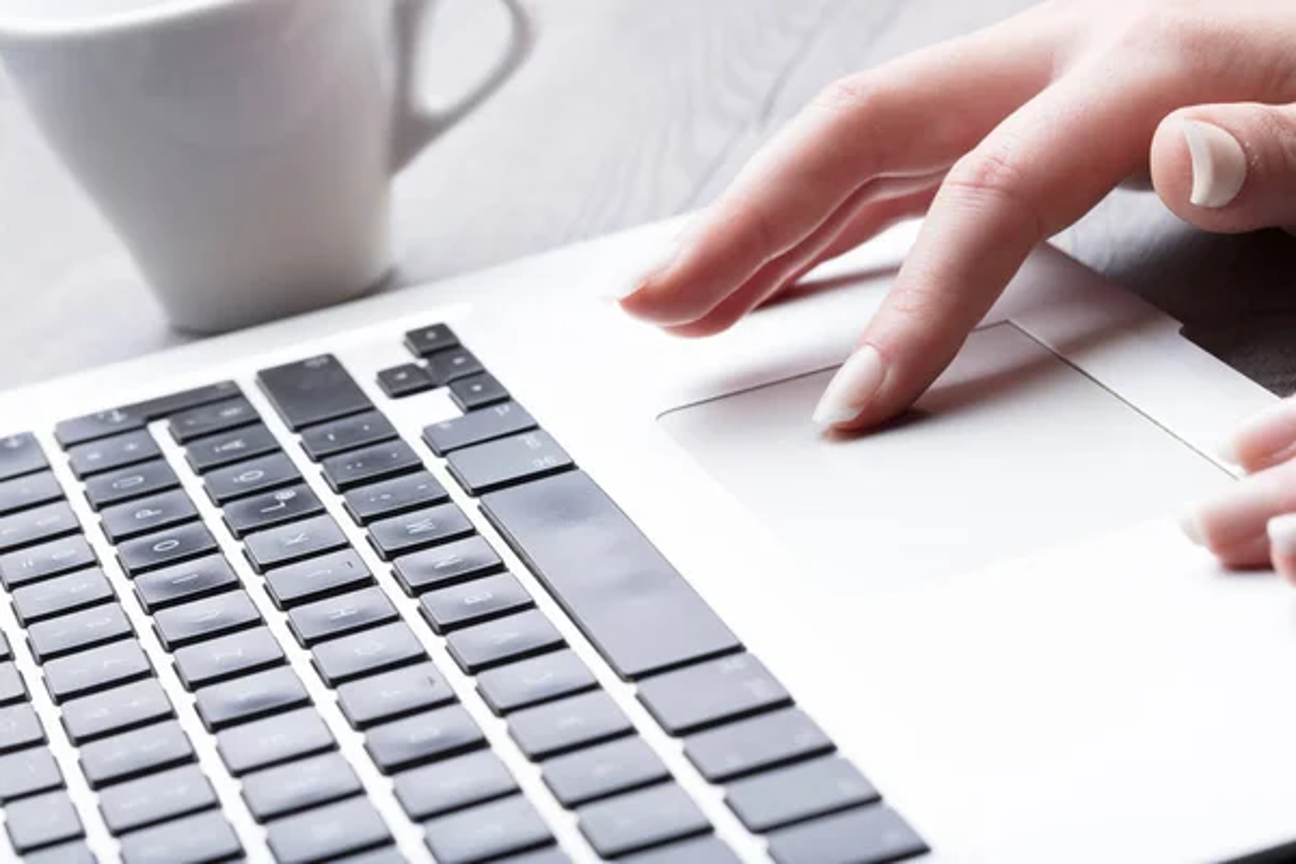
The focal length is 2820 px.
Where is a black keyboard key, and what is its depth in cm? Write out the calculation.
Position in the image: (608, 575)
Edges: (510, 489), (700, 659)
Size in the image = sqrt((700 - 510)**2 + (659 - 489)**2) = 255 px
Physical size ~ 4.2 cm
Distance = focal length * physical size / size in the image = 2820 * 4.2 / 255 = 46.4 cm
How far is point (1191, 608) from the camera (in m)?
0.44
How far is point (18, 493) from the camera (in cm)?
51.1
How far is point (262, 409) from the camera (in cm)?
53.4
